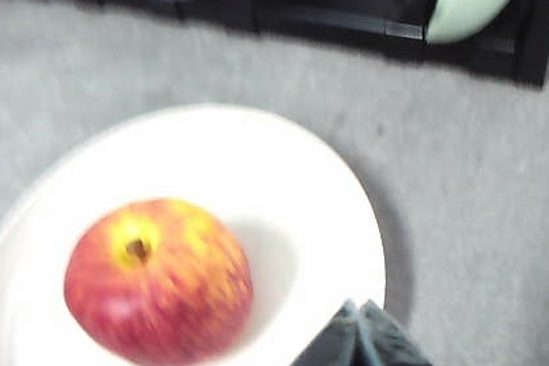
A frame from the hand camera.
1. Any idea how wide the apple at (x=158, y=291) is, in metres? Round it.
The apple at (x=158, y=291): about 0.07m.
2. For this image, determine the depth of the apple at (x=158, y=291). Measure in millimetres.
Maybe 229mm.
